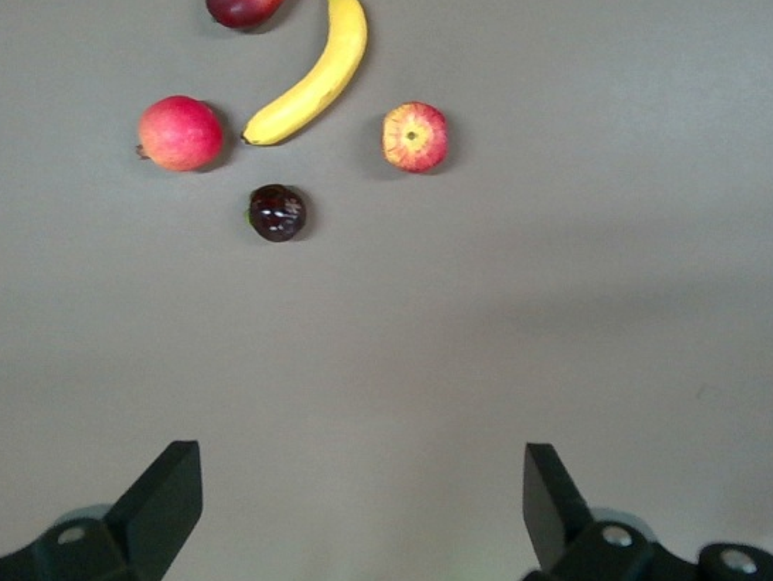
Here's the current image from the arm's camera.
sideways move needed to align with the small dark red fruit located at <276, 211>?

11.3cm left or so.

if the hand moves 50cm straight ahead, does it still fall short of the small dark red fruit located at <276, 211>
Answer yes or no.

no

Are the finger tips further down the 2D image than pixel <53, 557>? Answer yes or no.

No.

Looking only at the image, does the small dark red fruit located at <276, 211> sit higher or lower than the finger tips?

The small dark red fruit located at <276, 211> is higher in the image.

